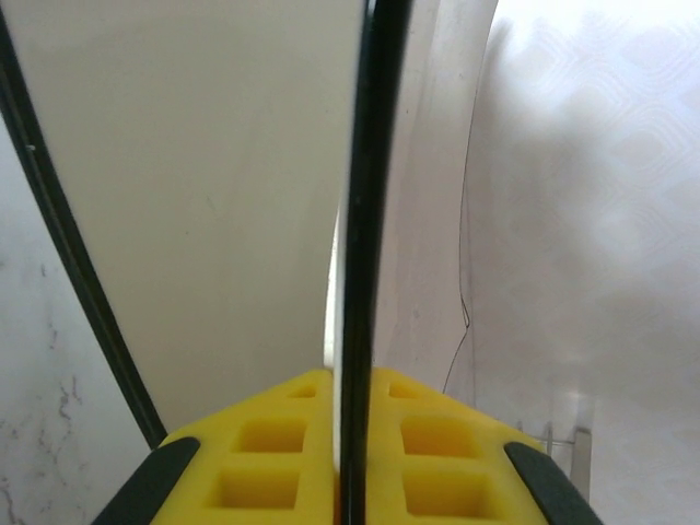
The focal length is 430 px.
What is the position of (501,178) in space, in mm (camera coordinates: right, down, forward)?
(126, -68, 353)

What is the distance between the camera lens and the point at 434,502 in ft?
0.20

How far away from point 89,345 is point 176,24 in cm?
8.4

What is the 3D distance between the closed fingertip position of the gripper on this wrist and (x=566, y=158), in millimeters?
299

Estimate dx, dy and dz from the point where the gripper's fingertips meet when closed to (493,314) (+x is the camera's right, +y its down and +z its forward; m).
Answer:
(0.140, 0.022, 0.318)

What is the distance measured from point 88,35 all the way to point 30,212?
41mm

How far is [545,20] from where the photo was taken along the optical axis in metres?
0.29

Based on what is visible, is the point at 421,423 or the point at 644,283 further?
the point at 644,283

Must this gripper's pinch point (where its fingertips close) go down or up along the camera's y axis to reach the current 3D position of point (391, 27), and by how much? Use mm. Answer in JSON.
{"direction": "up", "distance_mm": 54}

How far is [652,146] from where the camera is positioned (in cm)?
29.2

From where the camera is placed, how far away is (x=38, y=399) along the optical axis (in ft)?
0.29

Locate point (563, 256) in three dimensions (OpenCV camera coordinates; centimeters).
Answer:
(18.0, -0.3, 35.5)

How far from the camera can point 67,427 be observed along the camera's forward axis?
0.09 m

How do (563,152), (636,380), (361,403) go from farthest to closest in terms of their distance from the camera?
(636,380) > (563,152) > (361,403)

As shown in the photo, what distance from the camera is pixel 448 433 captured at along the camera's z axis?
6.9 cm

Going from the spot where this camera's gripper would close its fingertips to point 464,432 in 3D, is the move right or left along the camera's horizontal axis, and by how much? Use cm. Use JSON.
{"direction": "right", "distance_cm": 1.7}

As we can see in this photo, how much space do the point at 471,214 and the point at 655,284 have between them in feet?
0.50

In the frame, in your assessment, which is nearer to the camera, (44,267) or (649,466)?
(44,267)

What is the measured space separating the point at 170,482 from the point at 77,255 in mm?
61

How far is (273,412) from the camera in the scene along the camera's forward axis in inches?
2.85

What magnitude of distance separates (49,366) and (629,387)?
0.44m

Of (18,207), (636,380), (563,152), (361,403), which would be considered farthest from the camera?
(636,380)

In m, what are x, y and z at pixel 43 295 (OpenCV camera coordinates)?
(-0.063, 0.007, 0.088)

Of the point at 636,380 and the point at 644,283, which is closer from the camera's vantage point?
the point at 644,283

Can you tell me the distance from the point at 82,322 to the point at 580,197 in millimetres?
340

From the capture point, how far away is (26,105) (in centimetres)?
8.4

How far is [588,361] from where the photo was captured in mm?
386
